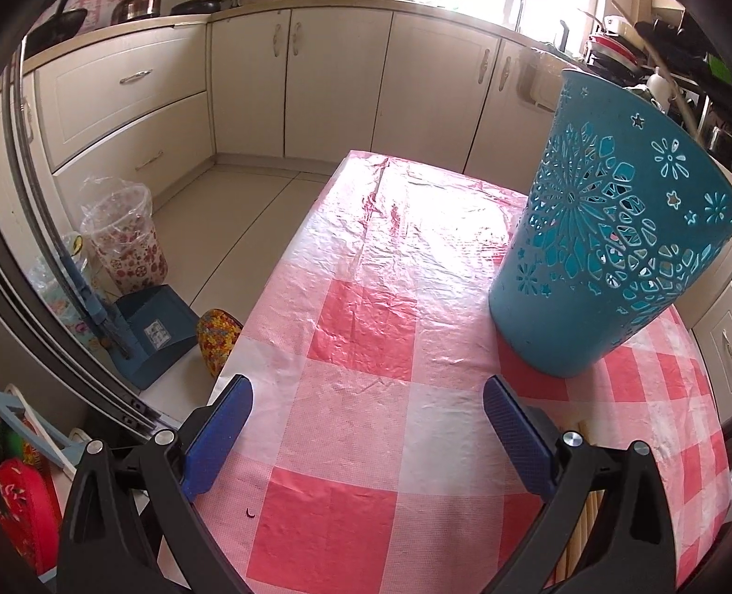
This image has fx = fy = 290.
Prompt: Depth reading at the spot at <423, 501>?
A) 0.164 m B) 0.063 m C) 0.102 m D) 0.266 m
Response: C) 0.102 m

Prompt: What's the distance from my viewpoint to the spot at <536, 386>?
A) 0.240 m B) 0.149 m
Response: B) 0.149 m

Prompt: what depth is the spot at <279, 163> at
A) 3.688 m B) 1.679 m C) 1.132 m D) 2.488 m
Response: C) 1.132 m

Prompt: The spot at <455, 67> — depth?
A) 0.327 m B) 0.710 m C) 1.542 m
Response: B) 0.710 m

